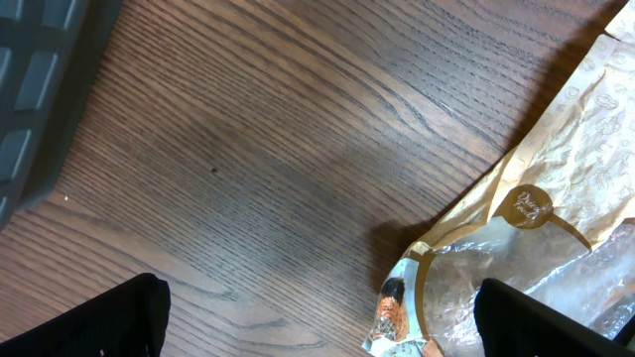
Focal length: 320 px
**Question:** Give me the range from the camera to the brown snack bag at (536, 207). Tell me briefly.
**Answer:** The depth is 6.3 in.

